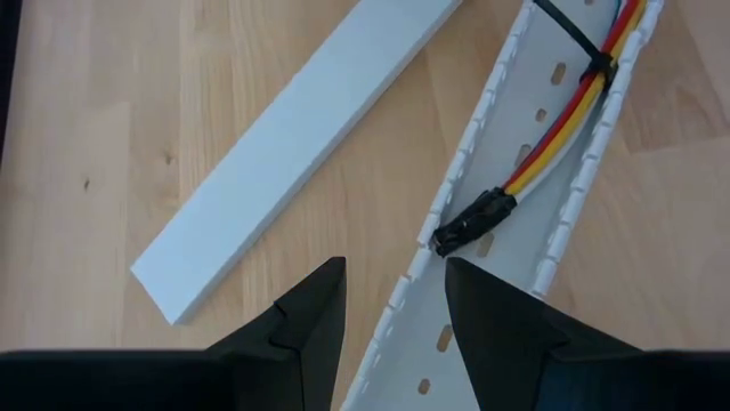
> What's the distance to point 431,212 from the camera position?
about 192 mm
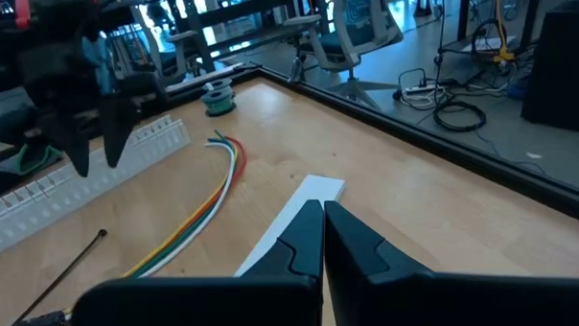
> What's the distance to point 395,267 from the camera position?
about 60 mm
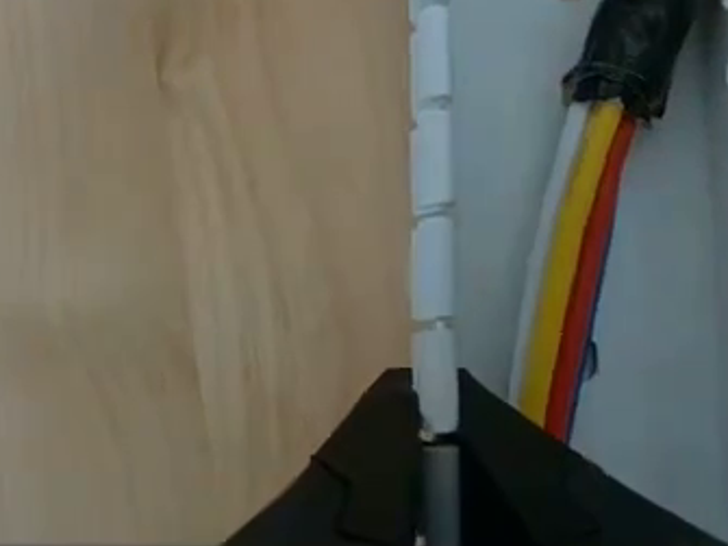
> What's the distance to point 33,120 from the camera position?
about 131 mm
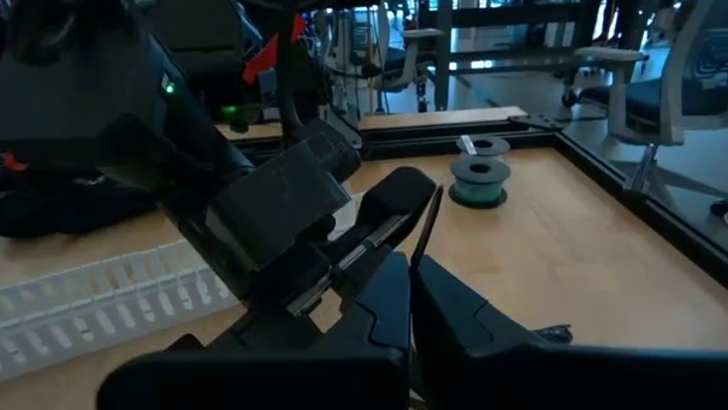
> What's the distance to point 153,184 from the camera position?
about 176 mm
